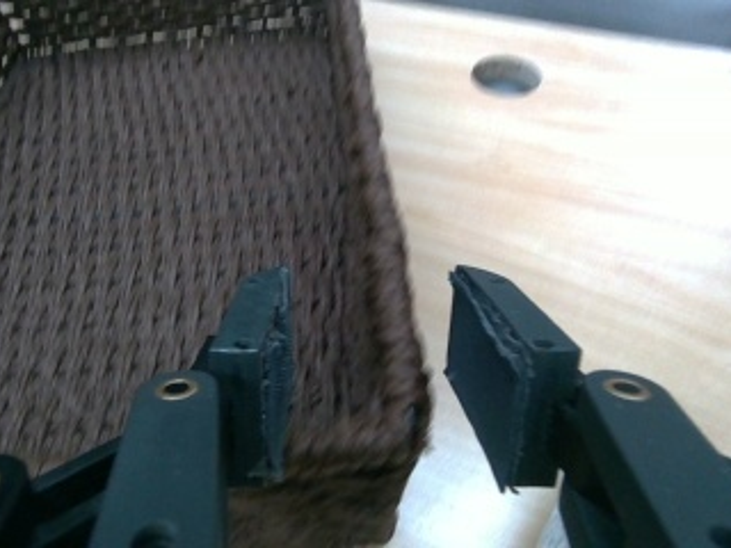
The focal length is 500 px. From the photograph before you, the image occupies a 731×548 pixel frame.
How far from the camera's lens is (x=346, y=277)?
0.253m

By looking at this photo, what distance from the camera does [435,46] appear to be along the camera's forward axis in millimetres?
396

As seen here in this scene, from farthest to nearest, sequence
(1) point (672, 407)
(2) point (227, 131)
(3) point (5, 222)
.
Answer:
(2) point (227, 131)
(3) point (5, 222)
(1) point (672, 407)

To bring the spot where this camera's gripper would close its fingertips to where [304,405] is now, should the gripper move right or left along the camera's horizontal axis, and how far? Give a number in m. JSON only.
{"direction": "left", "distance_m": 0.027}

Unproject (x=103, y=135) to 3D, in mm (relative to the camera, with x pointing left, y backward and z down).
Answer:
(174, -318, -92)

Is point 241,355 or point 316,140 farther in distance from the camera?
point 316,140

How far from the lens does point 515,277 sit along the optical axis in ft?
0.866

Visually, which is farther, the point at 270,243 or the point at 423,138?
the point at 423,138

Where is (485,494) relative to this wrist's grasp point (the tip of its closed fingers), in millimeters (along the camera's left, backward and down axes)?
(-47, -89, 82)

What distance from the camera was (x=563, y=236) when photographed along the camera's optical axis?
0.281 m

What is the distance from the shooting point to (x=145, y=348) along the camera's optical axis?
0.226 metres

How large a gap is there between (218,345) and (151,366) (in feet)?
0.557

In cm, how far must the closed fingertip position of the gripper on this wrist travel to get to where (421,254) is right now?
16.2

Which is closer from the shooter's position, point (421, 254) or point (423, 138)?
point (421, 254)

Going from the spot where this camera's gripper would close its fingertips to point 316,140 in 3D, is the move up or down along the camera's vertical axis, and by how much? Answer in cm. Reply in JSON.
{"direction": "up", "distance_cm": 9.2}

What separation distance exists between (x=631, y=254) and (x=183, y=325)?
23.5cm

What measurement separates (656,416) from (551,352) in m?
0.015

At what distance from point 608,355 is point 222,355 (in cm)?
21.6

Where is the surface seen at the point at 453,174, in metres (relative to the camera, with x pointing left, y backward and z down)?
(-0.053, -0.309, -0.061)

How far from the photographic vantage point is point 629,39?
1.316ft

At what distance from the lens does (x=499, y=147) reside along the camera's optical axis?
0.324 meters

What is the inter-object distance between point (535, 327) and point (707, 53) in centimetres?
42.2

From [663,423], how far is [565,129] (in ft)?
1.019

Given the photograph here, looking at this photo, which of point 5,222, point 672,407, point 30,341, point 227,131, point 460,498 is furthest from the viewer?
point 227,131

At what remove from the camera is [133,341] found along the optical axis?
0.748 feet

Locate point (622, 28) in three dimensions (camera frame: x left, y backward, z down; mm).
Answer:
(-797, -1596, -766)

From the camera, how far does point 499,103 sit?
0.351 meters
